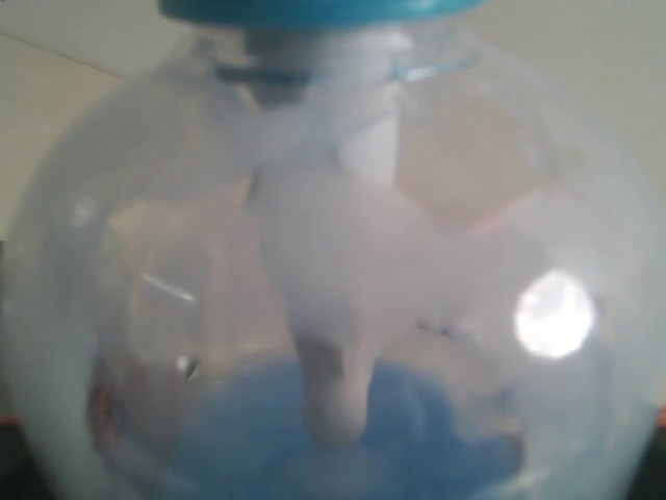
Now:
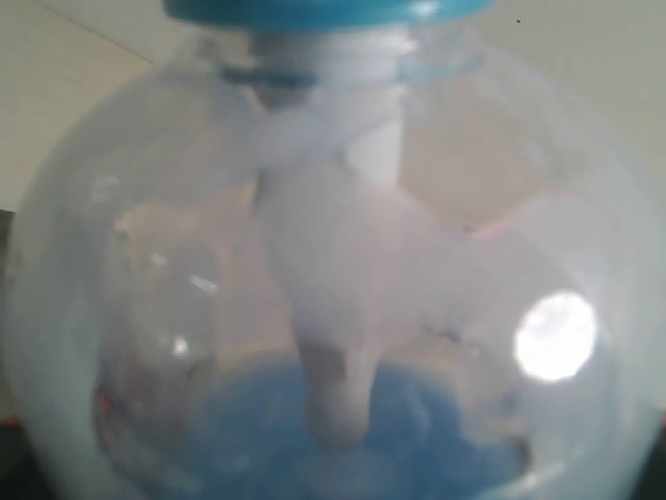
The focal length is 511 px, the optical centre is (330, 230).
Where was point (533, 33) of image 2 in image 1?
out of view
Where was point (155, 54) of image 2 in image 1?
[87, 55]
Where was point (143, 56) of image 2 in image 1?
[75, 59]
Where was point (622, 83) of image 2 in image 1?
[554, 25]
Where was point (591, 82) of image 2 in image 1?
[523, 28]
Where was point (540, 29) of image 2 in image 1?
out of view
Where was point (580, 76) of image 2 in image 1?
[511, 23]
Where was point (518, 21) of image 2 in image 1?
out of view
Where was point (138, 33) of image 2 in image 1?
[66, 36]
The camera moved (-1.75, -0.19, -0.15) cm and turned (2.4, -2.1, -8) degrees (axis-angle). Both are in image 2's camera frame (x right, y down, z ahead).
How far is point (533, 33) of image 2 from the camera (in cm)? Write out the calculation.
In image 1: out of view, so can't triangulate
Depth ≈ 36.7 cm
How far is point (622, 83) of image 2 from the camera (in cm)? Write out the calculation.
In image 1: (554, 25)
Lens distortion: small
With the camera's turn undone = (554, 25) rotated by (-2.4, 2.1, 8) degrees = (598, 80)
Parallax in x = 598 − 622 = -24 px
Pixels from centre = 598 − 330 = 268 px
Depth = (focal length × move right − pixels from centre × move ahead) / parallax = (511 × (-1.75) − 268 × (-0.15)) / (-24) = (-894.25 − (-40.2)) / (-24) = -854.05 / (-24) = 35.6 cm
